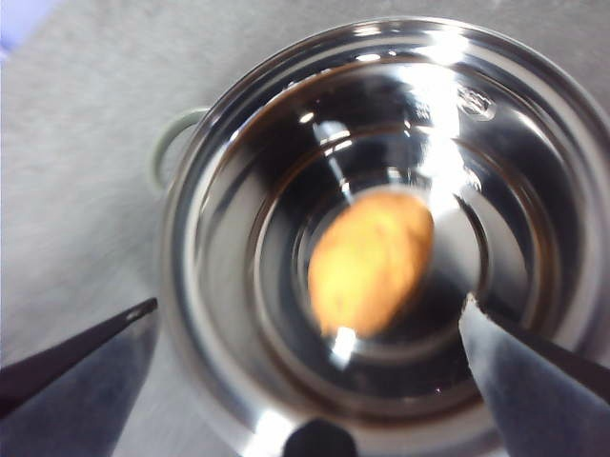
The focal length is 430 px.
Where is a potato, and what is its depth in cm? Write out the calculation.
Location: (370, 262)
Endpoints: (323, 333), (413, 194)
Size in the image = sqrt((413 - 323)^2 + (333 - 194)^2) = 166 px
Physical size: about 9.7 cm
Depth = focal length * physical size / size in the image = 430 * 9.7 / 166 = 25.1 cm
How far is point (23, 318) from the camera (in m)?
0.409
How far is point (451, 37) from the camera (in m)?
0.221
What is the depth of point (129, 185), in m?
0.426
